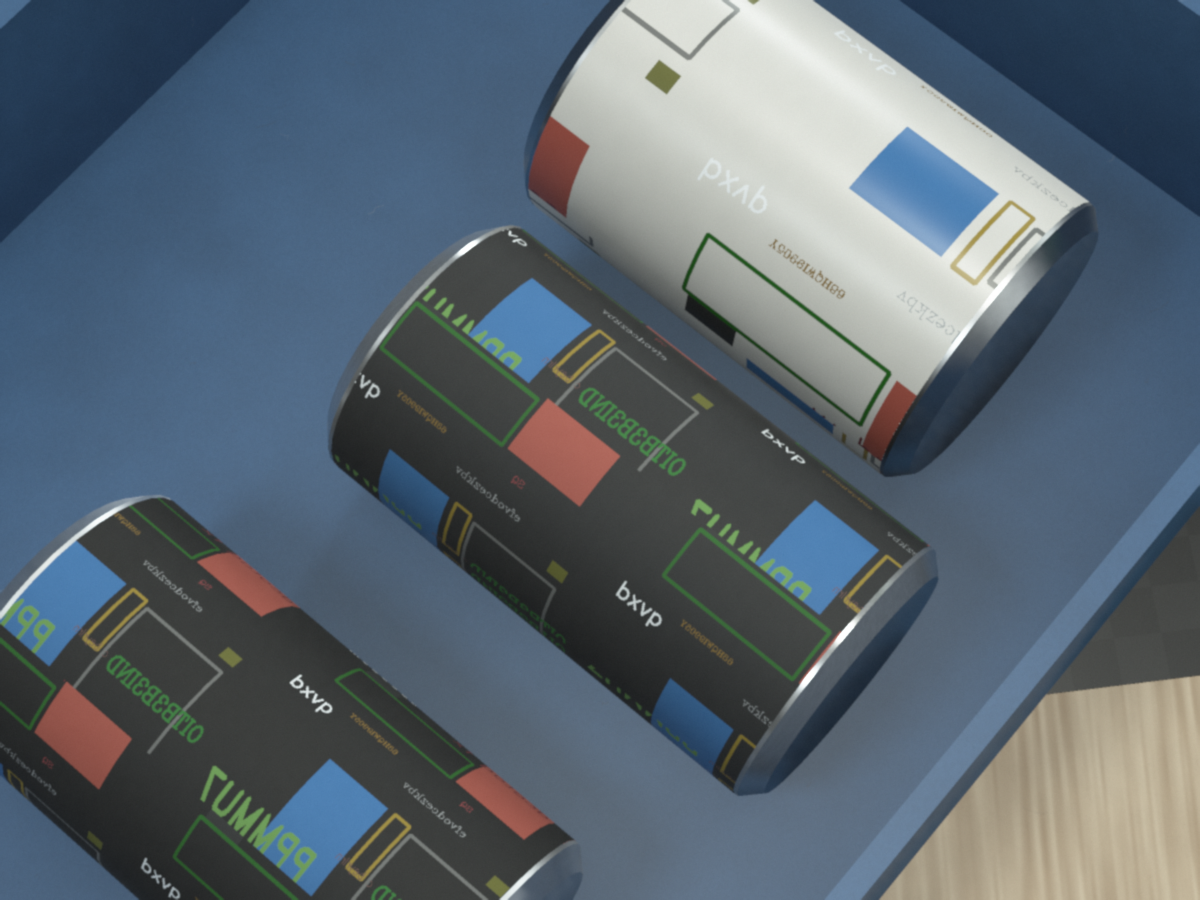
Input: What's the z-distance of the can located at (809, 212) from the camera? Roughly is fine.
Output: 53 cm.
Input: What's the range from the camera to the point at (636, 858)? Roughly is fine.
Output: 56 cm.
Input: In this picture, how far from the camera is the point at (904, 602)? Roughly is fine.
Output: 52 cm.
Input: Please tell me the depth of the point at (1029, 57) as seen from the camera. Roughly is fine.
Output: 61 cm.
Input: how far away is the point at (131, 538) from the camera in this shot
Roughly is fine.
Output: 52 cm.
